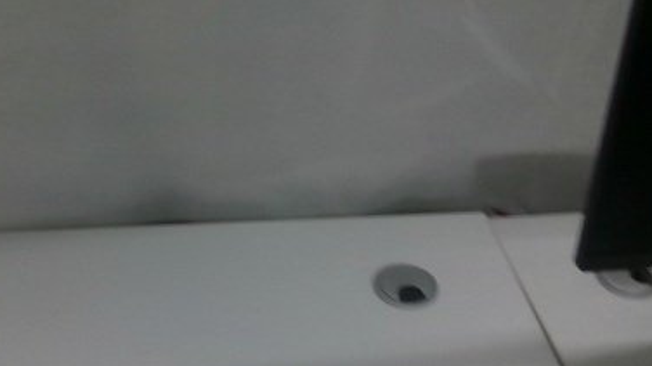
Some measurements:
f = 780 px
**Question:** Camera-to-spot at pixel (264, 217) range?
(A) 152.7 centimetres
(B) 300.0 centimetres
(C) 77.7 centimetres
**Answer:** C

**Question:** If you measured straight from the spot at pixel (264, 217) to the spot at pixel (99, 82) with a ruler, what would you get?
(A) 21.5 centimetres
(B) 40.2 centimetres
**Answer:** A

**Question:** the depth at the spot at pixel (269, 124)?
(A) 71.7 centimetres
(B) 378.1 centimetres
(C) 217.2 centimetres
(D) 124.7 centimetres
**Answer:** A

